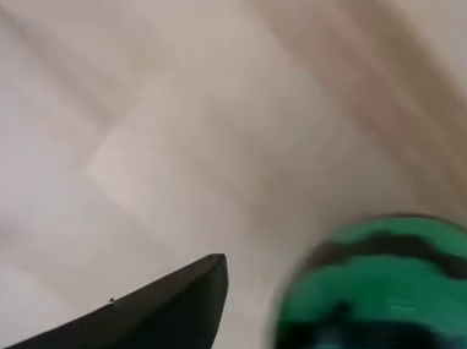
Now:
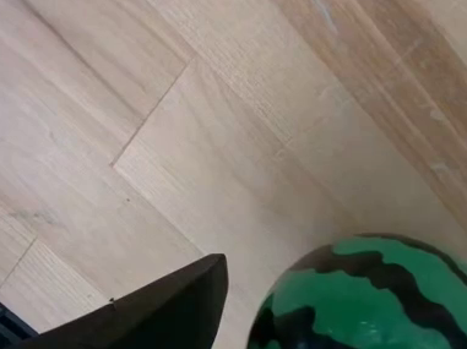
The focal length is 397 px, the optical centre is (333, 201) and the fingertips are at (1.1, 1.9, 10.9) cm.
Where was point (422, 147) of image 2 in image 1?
[399, 141]
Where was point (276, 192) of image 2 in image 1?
[257, 191]
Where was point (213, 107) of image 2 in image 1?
[189, 107]
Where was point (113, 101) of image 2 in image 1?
[86, 103]
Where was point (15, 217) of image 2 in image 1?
out of view
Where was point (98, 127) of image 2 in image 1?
[68, 130]
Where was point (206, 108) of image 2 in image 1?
[181, 107]
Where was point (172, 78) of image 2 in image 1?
[146, 77]
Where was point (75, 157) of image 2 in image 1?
[41, 163]
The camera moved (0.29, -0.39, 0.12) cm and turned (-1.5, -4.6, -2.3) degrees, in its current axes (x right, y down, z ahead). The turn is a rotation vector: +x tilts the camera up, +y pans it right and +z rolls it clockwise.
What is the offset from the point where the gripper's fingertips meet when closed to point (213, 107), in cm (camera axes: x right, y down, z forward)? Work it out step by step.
In image 1: (189, 107)
Lens distortion: small
Without the rotation = (189, 107) rotated by (1.5, 4.6, 2.3) degrees = (227, 93)
Shift in x = 227 − 213 = 14 px
Pixels from centre = 227 − 333 = -106 px
Depth = (focal length × move right − pixels from centre × move ahead) / shift = (397 × 0.29 − (-106) × 0.12) / 14 = (115.13 − (-12.72)) / 14 = 127.85 / 14 = 9.1 cm
Right of the camera = (x − centre x) × depth / focal length = (213 − 333) × 9.1 / 397 = -2.8 cm
Down from the camera = (y − centre y) × depth / focal length = (107 − 201) × 9.1 / 397 = -2.2 cm
Offset = (right, down, depth) − fingertips = (-2.8, -2.2, 9.1) − (1.1, 1.9, 10.9) = (-3.9, -4.1, -1.8) cm
Between the fingers? no
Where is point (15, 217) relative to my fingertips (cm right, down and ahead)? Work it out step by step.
In image 1: out of view, so can't triangulate
Depth by eye ≈ 12.4 cm
Right of the camera ≈ -10.1 cm
Down from the camera ≈ 0.5 cm
Offset = (right, down, depth) − fingertips = (-10.1, 0.5, 12.4) − (1.1, 1.9, 10.9) = (-11.2, -1.4, 1.5) cm
Between the fingers? no
